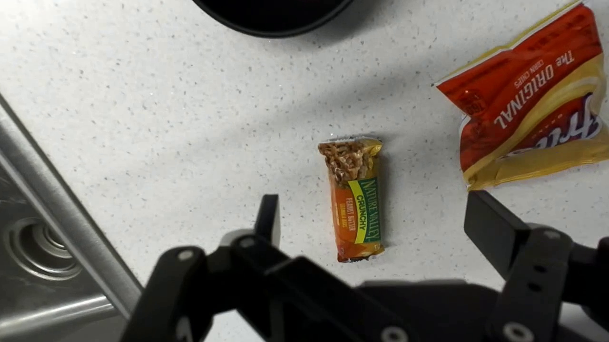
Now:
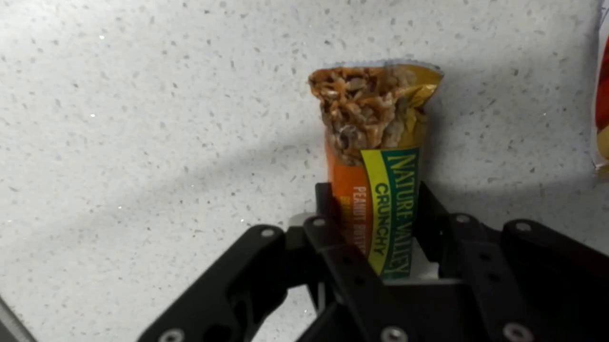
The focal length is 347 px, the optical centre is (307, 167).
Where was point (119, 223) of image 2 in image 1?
[207, 217]
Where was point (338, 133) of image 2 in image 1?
[335, 173]
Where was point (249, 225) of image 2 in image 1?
[284, 217]
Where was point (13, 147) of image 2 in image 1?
[147, 176]
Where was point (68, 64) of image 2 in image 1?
[187, 133]
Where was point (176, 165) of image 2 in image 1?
[244, 185]
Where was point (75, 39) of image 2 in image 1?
[192, 121]
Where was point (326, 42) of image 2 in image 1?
[330, 125]
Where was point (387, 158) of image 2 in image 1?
[361, 183]
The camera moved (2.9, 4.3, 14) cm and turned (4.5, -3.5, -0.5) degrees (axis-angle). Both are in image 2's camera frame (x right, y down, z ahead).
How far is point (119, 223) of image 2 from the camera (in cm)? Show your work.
Match in image 1: (207, 217)
Lens distortion: small
With the camera's turn undone = (207, 217) rotated by (-4.5, 3.5, 0.5) degrees = (228, 243)
Disparity in x = 228 - 119 = 109 px
Pixels from centre = 228 - 307 = -79 px
Depth = (focal length · move right - pixels from centre · move ahead) / disparity = (347 · 2.9 - (-79) · 14) / 109 = (1006.3 - (-1106)) / 109 = 2112.3 / 109 = 19.4 cm
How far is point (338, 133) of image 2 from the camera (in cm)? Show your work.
Match in image 1: (335, 173)
Lens distortion: small
With the camera's turn undone = (335, 173) rotated by (-4.5, 3.5, 0.5) degrees = (356, 201)
Disparity in y = 201 - 133 = 68 px
Pixels from centre = 201 - 167 = 34 px
Depth = (focal length · move down - pixels from centre · move ahead) / disparity = (347 · 4.3 - 34 · 14) / 68 = (1492.1 - 476) / 68 = 1016.1 / 68 = 14.9 cm
